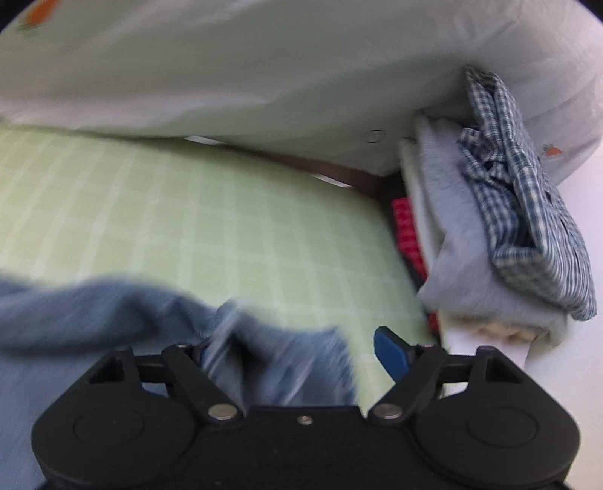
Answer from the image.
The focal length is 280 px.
Operator: What's the distance to the point at [191, 280] from the camera position?
Robot: about 19.4 cm
Operator: please estimate depth for the point at [446, 177]
Robot: about 24.0 cm
Operator: how about the point at [87, 265], is it farther than 10 cm from the camera
Yes or no?
Robot: yes
Operator: What distance separates the point at [347, 324] from the camera?
Robot: about 24.5 cm
Operator: Depth to the point at [513, 93], please.
Robot: about 23.2 cm
